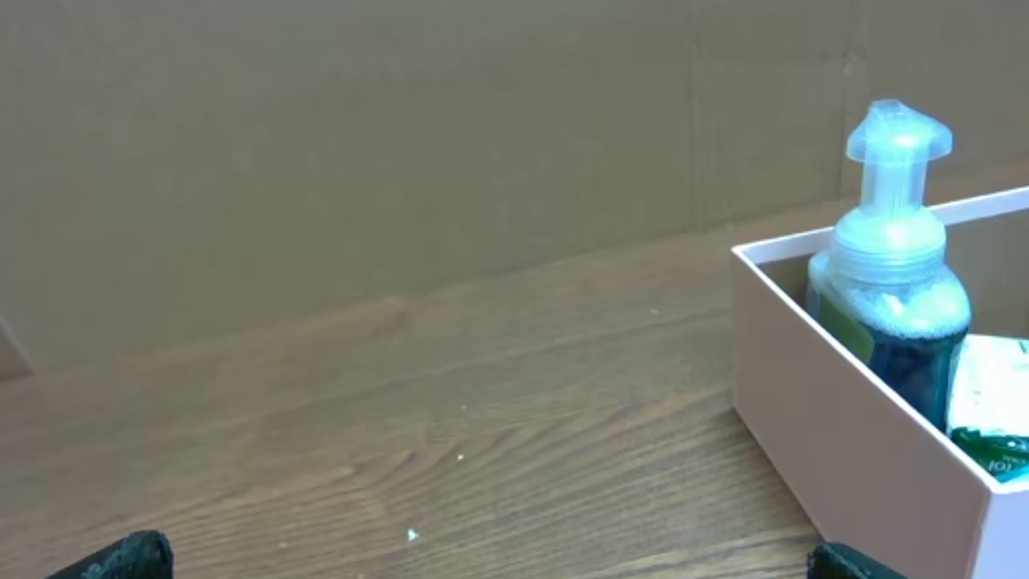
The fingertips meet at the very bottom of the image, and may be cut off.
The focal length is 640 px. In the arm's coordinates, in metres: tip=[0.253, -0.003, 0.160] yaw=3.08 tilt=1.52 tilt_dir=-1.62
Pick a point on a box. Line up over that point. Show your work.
Box: at (1012, 546)
Going straight down, the gripper lands: below the picture
Gap right in the picture ≈ 0.137 m
Gap up in the picture ≈ 0.067 m
Picture right, in the arm's axes = (cos(yaw), sin(yaw)) = (cos(3.08), sin(3.08)) = (-0.998, 0.062)
Picture up, in the arm's axes = (-sin(yaw), cos(yaw)) = (-0.062, -0.998)
Move = gap right × picture right + gap up × picture up = 0.137 × (-0.998, 0.062) + 0.067 × (-0.062, -0.998) = (-0.141, -0.058) m
New position = tip + move = (0.253, -0.003) + (-0.141, -0.058) = (0.112, -0.061) m
Distance to move = √((-0.141)² + (-0.058)²) = 0.152 m
Lined up before moving (within 0.02 m)? 0.152 ≥ 0.02, so no
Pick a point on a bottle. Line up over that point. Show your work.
Bottle: at (889, 303)
Going straight down, the gripper lands: below the picture
Gap right in the picture ≈ 0.153 m
Gap up in the picture ≈ 0.170 m
Picture right, in the arm's axes = (cos(yaw), sin(yaw)) = (cos(3.08), sin(3.08)) = (-0.998, 0.062)
Picture up, in the arm's axes = (-sin(yaw), cos(yaw)) = (-0.062, -0.998)
Move = gap right × picture right + gap up × picture up = 0.153 × (-0.998, 0.062) + 0.170 × (-0.062, -0.998) = (-0.163, -0.160) m
New position = tip + move = (0.253, -0.003) + (-0.163, -0.160) = (0.090, -0.163) m
Distance to move = √((-0.163)² + (-0.160)²) = 0.228 m
Lined up before moving (within 0.02 m)? 0.228 ≥ 0.02, so no
